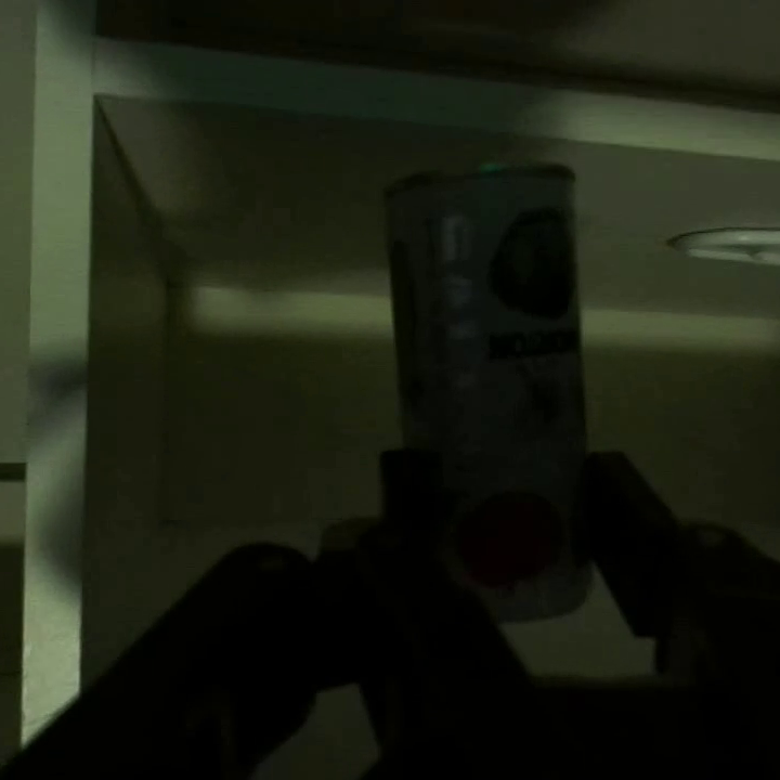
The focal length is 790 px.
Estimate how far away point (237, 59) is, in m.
0.19
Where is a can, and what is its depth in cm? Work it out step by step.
Position in the image: (482, 242)
Edges: (399, 398), (582, 389)
Size in pixels = √((582 − 399)² + (398 − 389)²) = 183 px
Actual size ≈ 3.7 cm
Depth = focal length × actual size ÷ size in pixels = 790 × 3.7 ÷ 183 = 16.0 cm
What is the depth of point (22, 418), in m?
0.56
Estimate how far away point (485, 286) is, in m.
0.15
